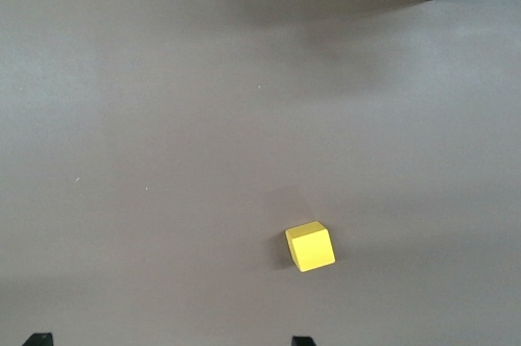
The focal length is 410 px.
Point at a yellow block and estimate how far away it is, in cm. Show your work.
Position in the image: (310, 245)
Edges: (304, 224), (317, 267)
Apparent span = sqrt((317 - 304)**2 + (267 - 224)**2) = 45 px
Real span ~ 6.3 cm
Depth = focal length * real span / apparent span = 410 * 6.3 / 45 = 57.4 cm
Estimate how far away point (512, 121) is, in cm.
55.8
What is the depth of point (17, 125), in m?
0.565
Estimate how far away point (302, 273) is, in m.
0.605
